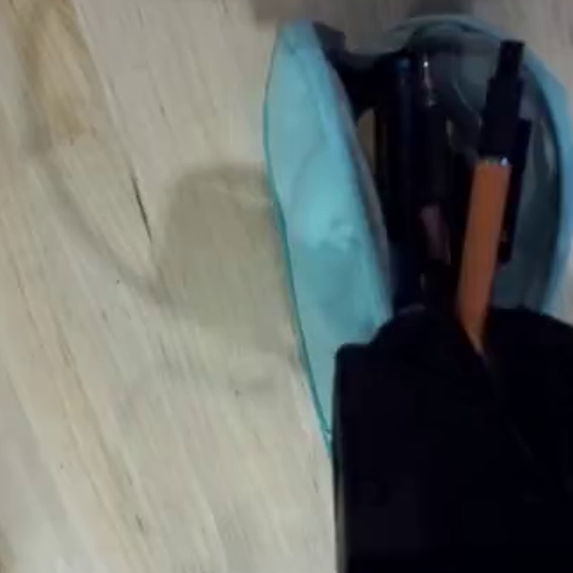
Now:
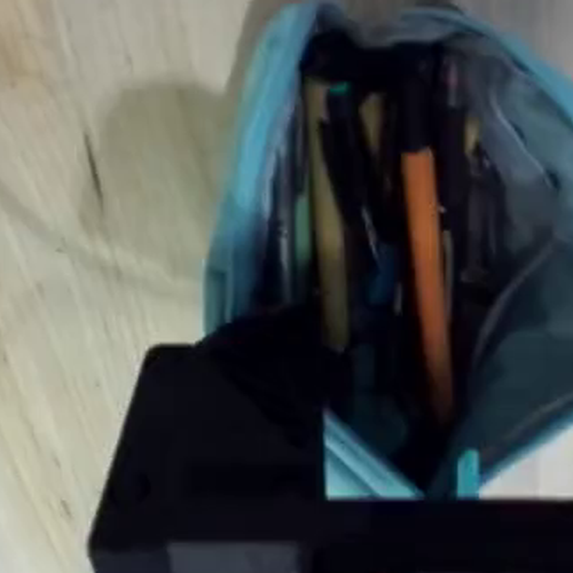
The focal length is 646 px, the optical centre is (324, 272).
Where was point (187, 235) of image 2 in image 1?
[224, 256]
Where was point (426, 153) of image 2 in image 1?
moved
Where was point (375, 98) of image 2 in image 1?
[370, 112]
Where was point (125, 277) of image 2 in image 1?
[174, 299]
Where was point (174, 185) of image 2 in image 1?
[210, 213]
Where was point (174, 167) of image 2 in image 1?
[208, 198]
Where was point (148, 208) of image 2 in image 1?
[189, 236]
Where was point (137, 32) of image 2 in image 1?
[168, 88]
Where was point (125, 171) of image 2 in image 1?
[167, 205]
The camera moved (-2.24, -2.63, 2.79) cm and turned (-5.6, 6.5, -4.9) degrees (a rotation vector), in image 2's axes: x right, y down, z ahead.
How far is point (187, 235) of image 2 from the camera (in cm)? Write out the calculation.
Same point in image 1: (224, 256)
Lens distortion: small
Corrected for the turn = (224, 256) rotated by (5.6, -6.5, 4.9) degrees = (151, 179)
Parallax in y = 179 − 235 = -56 px
Pixels from centre = 179 − 272 = -93 px
Depth = (focal length × move down − pixels from centre × move ahead) / parallax = (646 × (-2.63) − (-93) × 2.79) / (-56) = (-1698.98 − (-259.47)) / (-56) = -1439.51 / (-56) = 25.7 cm
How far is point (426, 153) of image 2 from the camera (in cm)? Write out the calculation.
Same point in image 1: it moved, so can't triangulate
Depth by eye ≈ 20.5 cm
